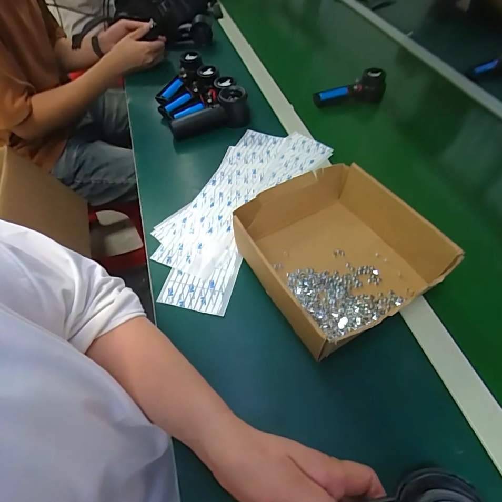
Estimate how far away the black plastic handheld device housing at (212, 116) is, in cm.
65.1
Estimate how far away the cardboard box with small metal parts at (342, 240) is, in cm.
44.4
